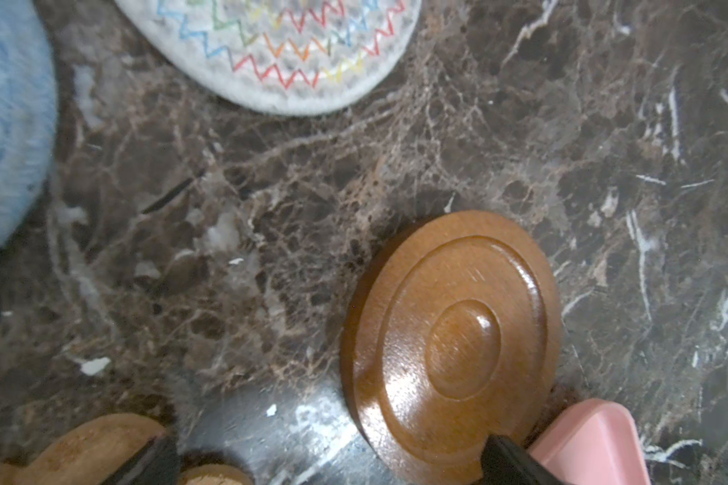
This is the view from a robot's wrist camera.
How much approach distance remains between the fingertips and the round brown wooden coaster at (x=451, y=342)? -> around 1.7 inches
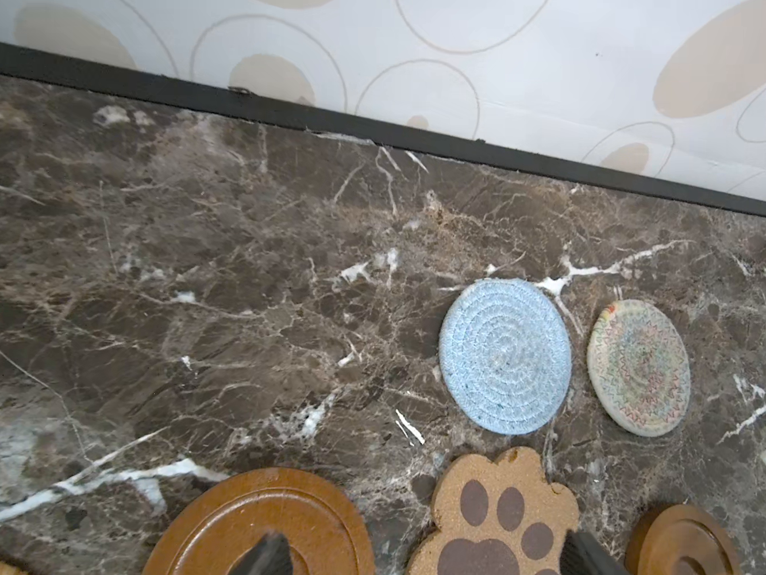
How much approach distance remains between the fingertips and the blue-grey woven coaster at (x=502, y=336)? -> around 7.3 inches
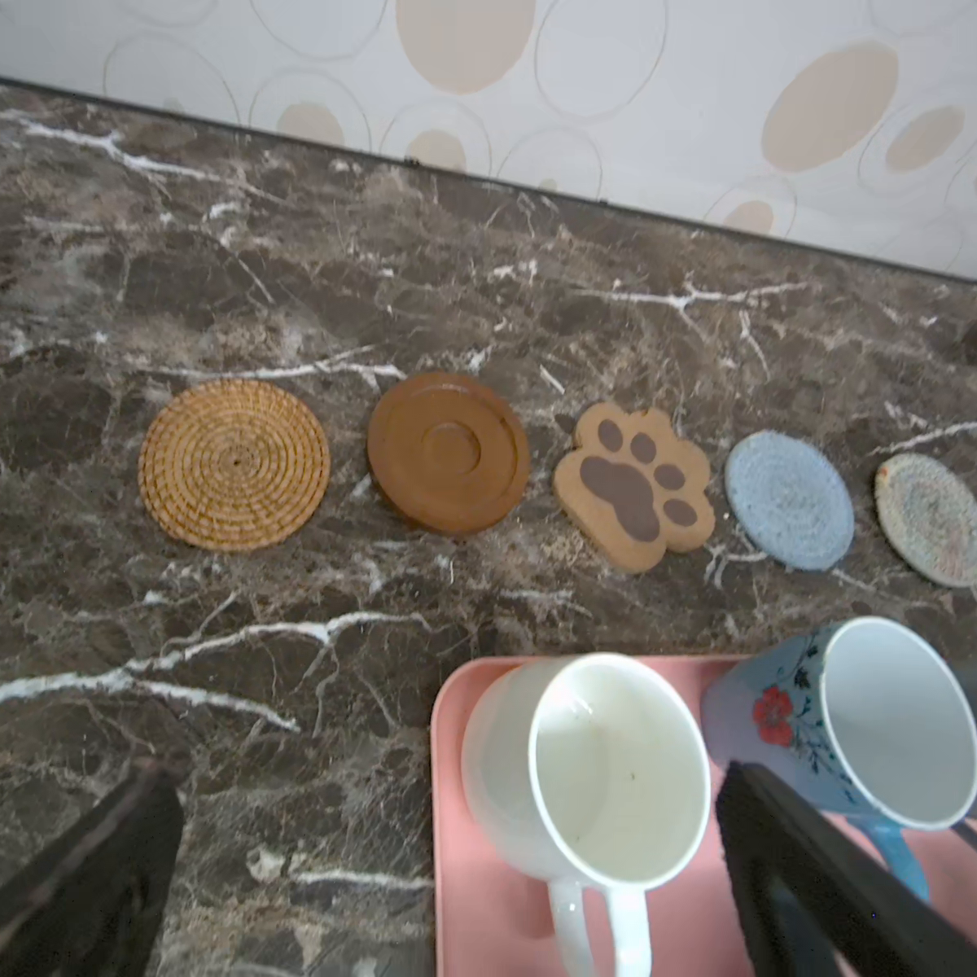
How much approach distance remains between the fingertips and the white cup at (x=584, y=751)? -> around 5.8 inches
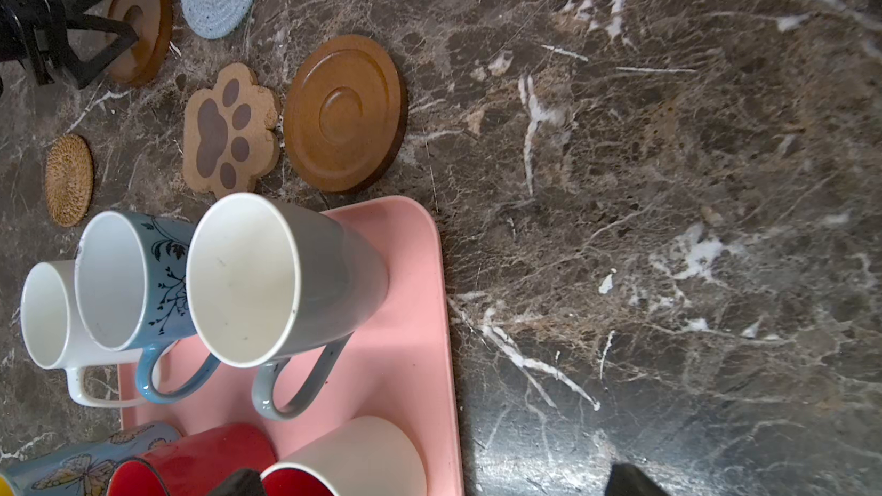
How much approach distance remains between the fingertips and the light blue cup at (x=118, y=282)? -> around 6.6 inches
